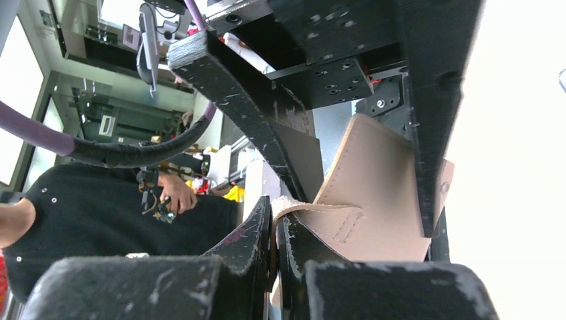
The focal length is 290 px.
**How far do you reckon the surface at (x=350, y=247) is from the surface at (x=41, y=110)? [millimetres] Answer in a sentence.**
Between the surface at (x=350, y=247) and the surface at (x=41, y=110), the distance is 6020 mm.

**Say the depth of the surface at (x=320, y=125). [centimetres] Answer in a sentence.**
The surface at (x=320, y=125) sits 66.3 cm from the camera.

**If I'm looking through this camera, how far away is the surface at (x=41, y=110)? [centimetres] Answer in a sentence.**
The surface at (x=41, y=110) is at a depth of 460.9 cm.

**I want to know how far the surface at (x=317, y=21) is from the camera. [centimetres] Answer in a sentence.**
Relative to the camera, the surface at (x=317, y=21) sits at a depth of 10.3 cm.

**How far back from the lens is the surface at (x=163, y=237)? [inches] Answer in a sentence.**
Looking through the camera, the surface at (x=163, y=237) is about 39.3 in away.

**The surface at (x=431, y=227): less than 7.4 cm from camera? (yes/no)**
No.

